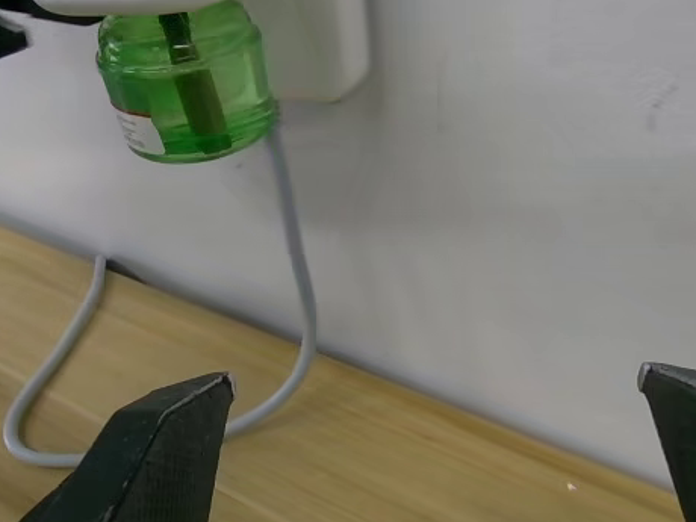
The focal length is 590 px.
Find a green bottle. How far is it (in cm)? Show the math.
Pixel: (185, 77)
Endpoints: (110, 95), (265, 73)
Size in pixels = √((265 - 110)² + (95 - 73)²) = 157 px
True size ≈ 4.6 cm
Depth = focal length · true size / size in pixels = 590 · 4.6 / 157 = 17.3 cm
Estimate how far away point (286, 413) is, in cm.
31.3
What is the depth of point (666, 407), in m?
0.09
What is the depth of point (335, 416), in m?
0.31
